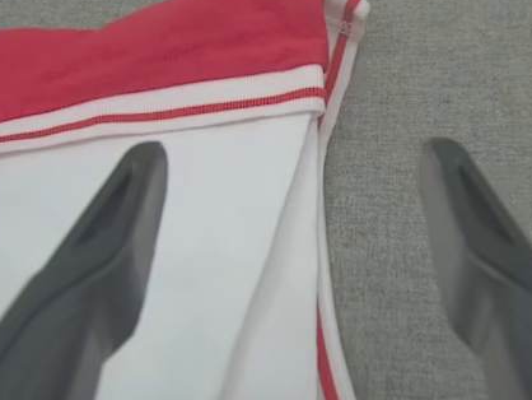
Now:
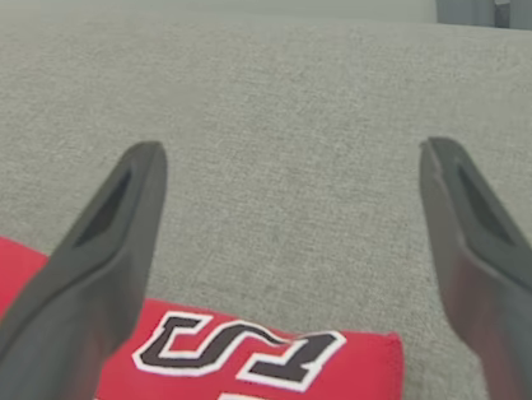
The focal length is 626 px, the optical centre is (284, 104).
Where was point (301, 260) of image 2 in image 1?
out of view
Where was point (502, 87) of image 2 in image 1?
out of view
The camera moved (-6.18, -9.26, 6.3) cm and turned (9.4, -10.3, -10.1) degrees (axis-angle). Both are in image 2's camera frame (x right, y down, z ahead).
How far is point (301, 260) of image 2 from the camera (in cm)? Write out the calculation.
Same point in image 1: out of view, so can't triangulate
Estimated depth ≈ 24.9 cm
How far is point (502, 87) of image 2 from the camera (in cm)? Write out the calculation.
Same point in image 1: out of view, so can't triangulate
Estimated depth ≈ 31.0 cm
